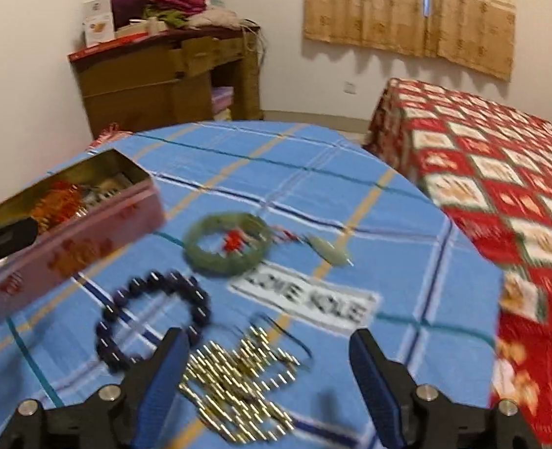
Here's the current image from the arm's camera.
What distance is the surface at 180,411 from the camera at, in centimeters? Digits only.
13
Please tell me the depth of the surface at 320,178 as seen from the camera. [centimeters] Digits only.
31
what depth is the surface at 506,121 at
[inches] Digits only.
29
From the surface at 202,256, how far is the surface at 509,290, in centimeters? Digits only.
24
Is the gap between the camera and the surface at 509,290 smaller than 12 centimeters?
No
